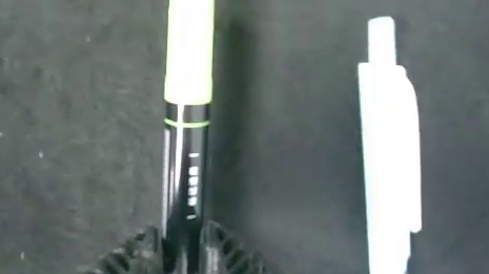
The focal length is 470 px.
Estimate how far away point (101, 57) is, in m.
0.124
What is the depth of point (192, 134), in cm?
11.4
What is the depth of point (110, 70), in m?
0.125
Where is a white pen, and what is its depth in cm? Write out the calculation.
Location: (388, 108)
Edges: (367, 215), (421, 212)
Size in pixels = √((421 - 367)² + (215 - 212)²) = 54 px
Real size ≈ 1.5 cm
Distance = focal length · real size / size in pixels = 470 · 1.5 / 54 = 13.1 cm
